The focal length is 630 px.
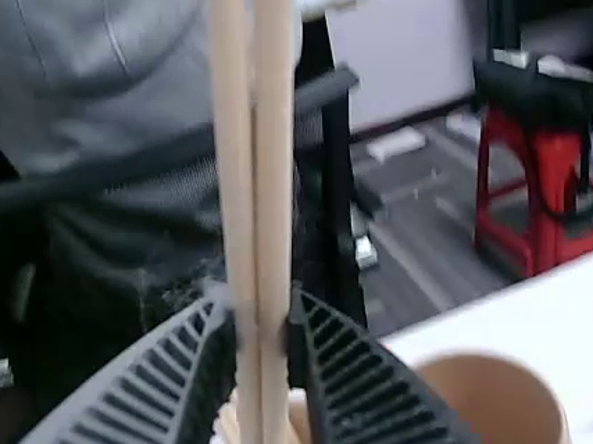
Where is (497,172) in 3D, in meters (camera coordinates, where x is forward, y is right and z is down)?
(2.036, 0.649, -0.160)

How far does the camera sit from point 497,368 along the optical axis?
283 millimetres

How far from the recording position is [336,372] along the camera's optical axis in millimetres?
104

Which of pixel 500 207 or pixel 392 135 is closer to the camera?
pixel 500 207

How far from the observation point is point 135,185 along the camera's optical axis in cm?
67.9

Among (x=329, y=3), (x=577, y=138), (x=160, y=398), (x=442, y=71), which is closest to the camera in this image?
(x=160, y=398)

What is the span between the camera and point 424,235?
1.98 metres

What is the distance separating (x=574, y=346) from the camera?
0.51 m

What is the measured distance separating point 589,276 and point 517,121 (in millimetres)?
1048

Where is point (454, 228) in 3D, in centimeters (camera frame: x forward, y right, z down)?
(197.7, 49.4, 1.9)

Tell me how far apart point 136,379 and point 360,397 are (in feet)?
0.12

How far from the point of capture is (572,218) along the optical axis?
1583 millimetres

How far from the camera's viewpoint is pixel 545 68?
1.49m

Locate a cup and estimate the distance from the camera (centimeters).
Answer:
(506, 422), 28.9 centimeters

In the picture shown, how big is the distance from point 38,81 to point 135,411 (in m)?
0.65

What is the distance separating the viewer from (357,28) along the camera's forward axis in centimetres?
232.2

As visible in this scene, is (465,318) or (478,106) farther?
(478,106)

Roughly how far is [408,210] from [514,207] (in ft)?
1.11
